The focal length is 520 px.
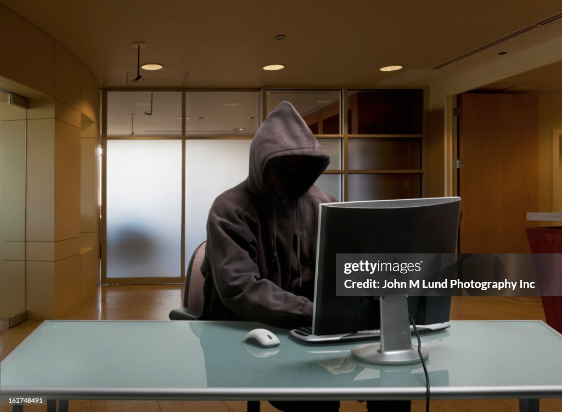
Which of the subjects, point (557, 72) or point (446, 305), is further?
point (557, 72)

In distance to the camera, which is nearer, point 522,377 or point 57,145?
point 522,377

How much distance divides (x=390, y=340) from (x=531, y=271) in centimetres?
443

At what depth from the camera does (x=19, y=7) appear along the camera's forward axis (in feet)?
13.6

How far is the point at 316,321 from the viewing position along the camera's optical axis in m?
1.35

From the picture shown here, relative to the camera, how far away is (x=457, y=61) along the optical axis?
5996mm

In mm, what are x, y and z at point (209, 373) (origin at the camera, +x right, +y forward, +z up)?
(-174, 1254, -408)

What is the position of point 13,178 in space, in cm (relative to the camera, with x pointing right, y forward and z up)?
(-261, 504, 27)

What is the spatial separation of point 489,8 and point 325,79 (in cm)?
282

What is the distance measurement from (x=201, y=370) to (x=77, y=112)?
519 centimetres

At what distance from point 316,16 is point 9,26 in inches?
99.7

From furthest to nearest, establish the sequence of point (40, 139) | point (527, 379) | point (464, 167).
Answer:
point (464, 167) > point (40, 139) > point (527, 379)

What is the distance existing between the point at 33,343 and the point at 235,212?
2.45ft

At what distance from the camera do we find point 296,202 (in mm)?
2059

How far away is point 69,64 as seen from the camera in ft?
17.9

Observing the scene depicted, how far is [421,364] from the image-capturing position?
1.35 meters

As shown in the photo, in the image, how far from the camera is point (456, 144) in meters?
6.82

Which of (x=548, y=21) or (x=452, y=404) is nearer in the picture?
(x=452, y=404)

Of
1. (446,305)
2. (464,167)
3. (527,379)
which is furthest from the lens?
(464,167)

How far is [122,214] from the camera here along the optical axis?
7.29m

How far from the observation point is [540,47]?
5344mm

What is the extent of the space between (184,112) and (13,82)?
3.05 m

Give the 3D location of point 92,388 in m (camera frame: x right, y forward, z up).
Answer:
(-0.42, 1.15, -0.41)
